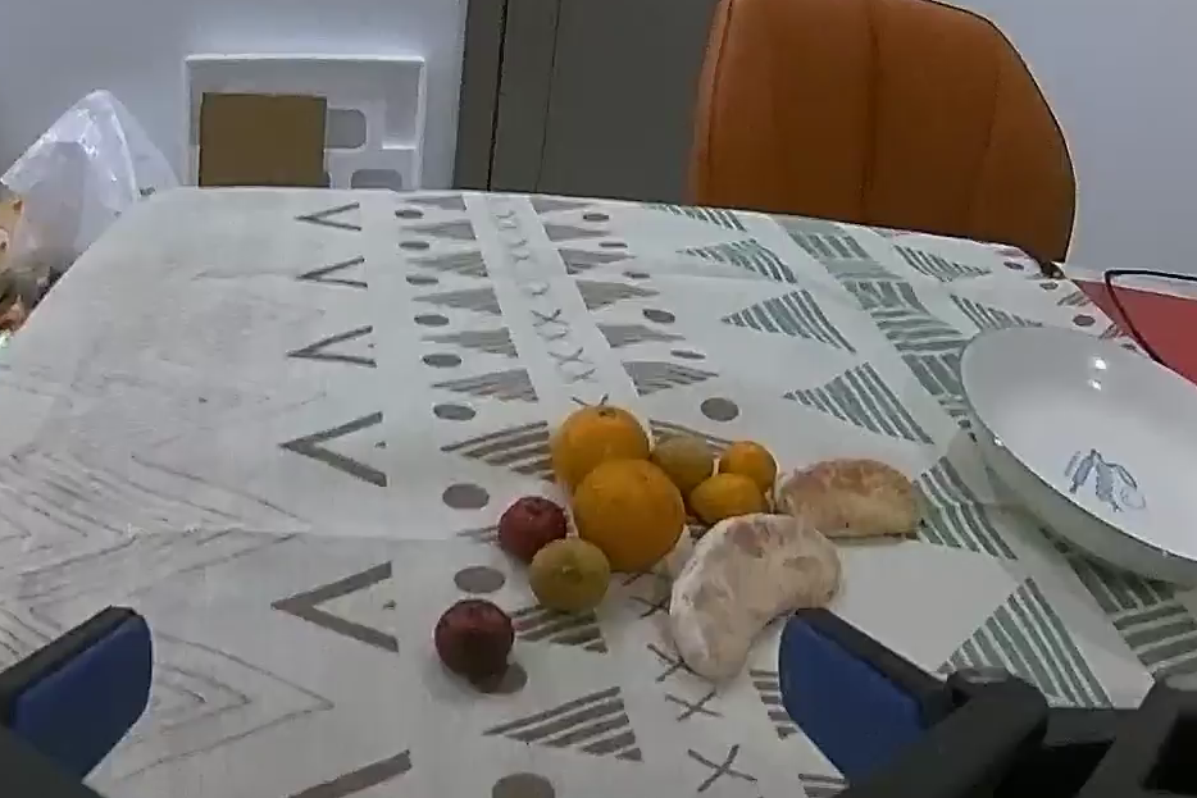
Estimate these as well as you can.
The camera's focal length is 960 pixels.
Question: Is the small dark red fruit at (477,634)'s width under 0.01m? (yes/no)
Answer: No.

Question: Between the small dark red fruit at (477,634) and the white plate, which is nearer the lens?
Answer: Of the small dark red fruit at (477,634) and the white plate, the one nearer the lens is the small dark red fruit.

